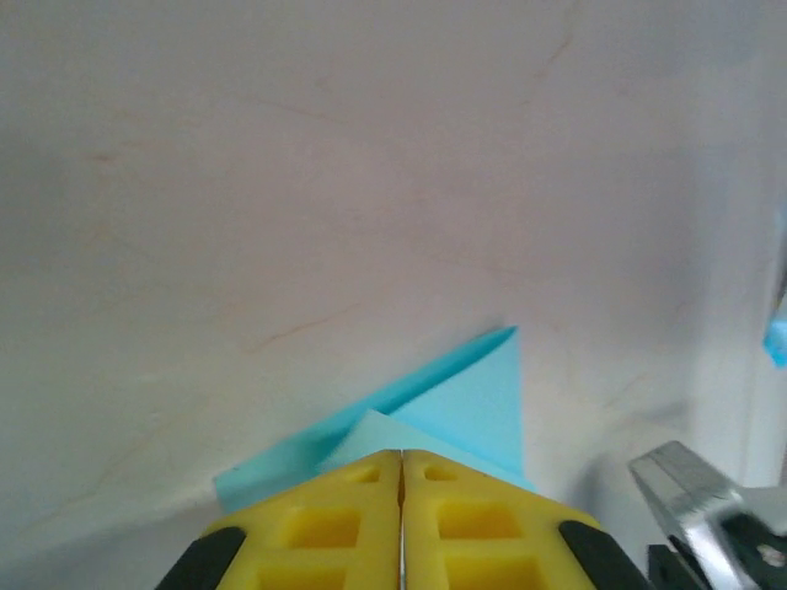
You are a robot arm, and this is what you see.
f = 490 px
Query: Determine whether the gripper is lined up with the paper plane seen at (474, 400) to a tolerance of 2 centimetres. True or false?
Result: False
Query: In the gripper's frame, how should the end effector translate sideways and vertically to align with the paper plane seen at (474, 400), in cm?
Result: Right: 2.3 centimetres; down: 2.4 centimetres
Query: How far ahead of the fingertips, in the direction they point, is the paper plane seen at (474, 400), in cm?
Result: 5.4 centimetres
